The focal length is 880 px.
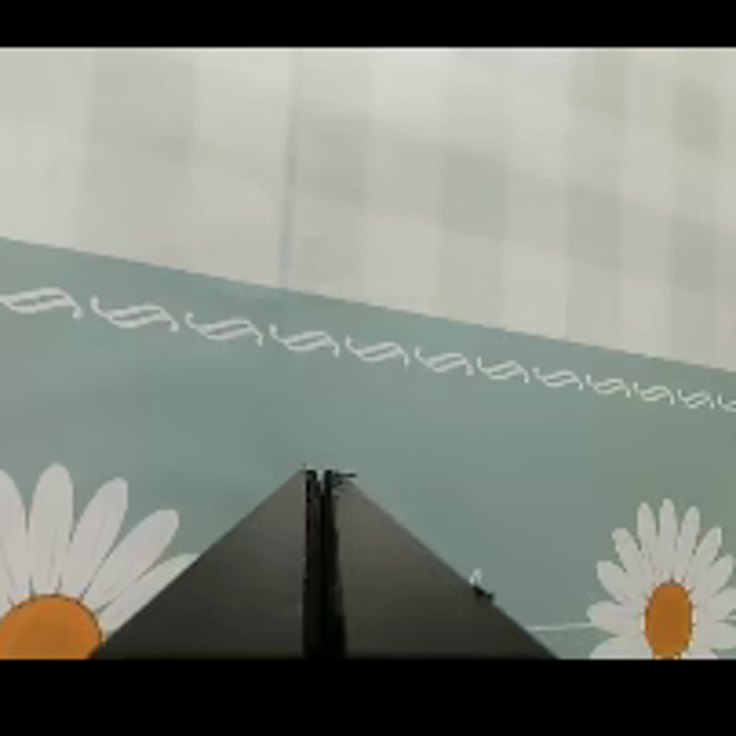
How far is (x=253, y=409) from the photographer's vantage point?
329 mm

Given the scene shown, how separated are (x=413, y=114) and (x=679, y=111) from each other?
0.186 m

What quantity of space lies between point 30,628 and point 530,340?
0.248 m

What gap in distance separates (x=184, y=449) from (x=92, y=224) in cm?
8.5

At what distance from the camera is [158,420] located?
308 mm

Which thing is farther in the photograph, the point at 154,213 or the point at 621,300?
the point at 621,300

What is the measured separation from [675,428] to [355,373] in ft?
0.669

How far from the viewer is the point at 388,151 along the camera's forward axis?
1.221 feet

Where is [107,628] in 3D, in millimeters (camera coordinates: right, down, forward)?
(-88, 88, 292)

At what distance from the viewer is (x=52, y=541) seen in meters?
0.284

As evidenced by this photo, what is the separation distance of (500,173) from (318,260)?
111 mm

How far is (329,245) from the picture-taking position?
35.3cm

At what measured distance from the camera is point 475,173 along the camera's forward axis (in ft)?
1.310

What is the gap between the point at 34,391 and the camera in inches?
11.17

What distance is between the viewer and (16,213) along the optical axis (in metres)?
0.284

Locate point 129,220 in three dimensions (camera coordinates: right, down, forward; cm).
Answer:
(-8.4, -5.2, 30.6)

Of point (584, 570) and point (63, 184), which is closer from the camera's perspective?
point (63, 184)

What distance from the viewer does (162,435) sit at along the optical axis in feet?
1.010

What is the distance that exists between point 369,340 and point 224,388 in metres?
0.069

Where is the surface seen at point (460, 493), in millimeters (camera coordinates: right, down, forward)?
(40, 55, 383)
